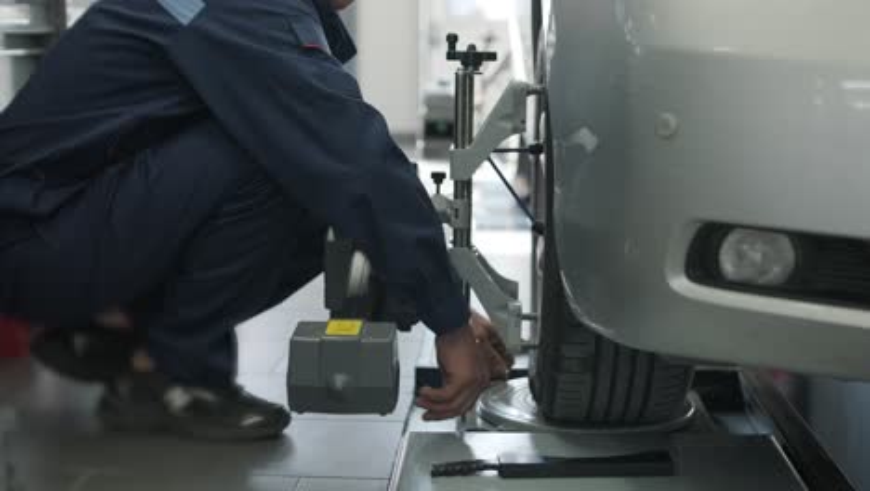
The picture puts the car tire at a depth of 2.38 metres.
Pixel (740,278) has a depth from the camera of 1.94 metres.
The headlight lens and the metal stand differ in depth, and the closer of them is the headlight lens.
Measured point to point, the headlight lens at (757,257) and the vertical metal pole at (463,144) are 0.69 metres apart.
